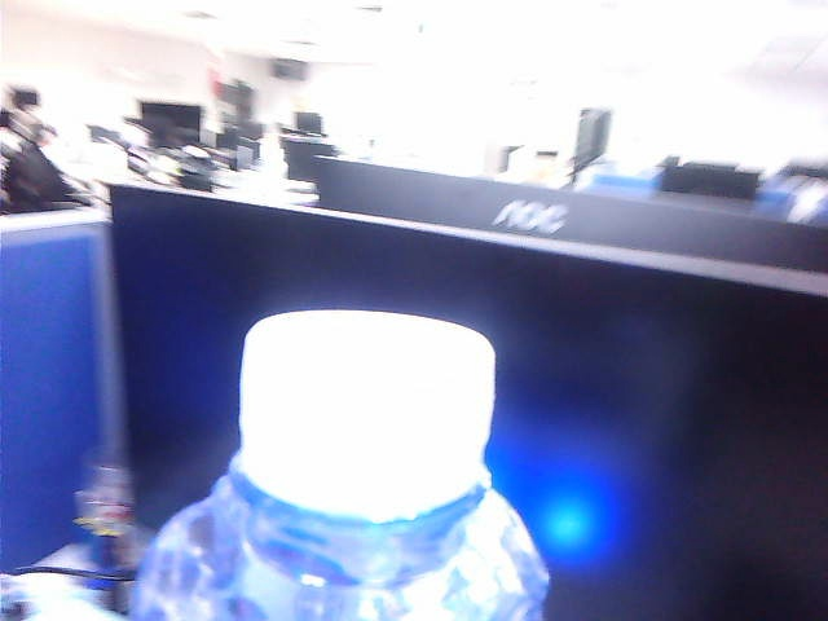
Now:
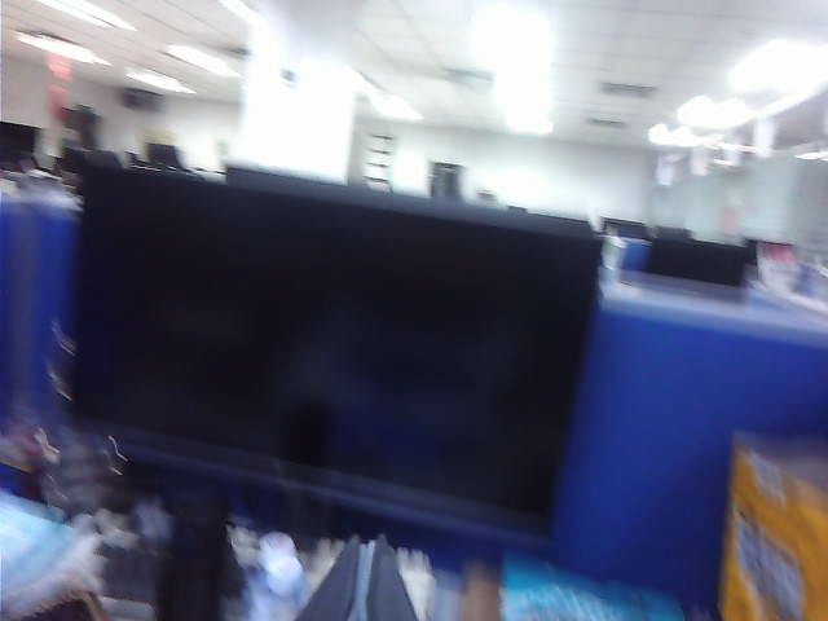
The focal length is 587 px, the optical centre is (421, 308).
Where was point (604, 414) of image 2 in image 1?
out of view
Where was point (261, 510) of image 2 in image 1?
out of view
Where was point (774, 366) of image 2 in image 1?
out of view
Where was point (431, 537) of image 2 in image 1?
out of view
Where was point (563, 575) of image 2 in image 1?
out of view
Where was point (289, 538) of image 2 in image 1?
out of view
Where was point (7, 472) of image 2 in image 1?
[97, 535]
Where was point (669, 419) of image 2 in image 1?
out of view
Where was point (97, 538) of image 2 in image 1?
out of view
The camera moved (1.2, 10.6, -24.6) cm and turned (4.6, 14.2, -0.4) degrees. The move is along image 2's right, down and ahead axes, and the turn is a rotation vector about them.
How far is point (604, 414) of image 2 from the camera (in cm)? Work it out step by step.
Same point in image 1: out of view, so can't triangulate
Estimated depth ≈ 75.9 cm
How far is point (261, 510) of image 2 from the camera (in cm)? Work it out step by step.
Same point in image 1: out of view, so can't triangulate
Estimated depth ≈ 84.6 cm
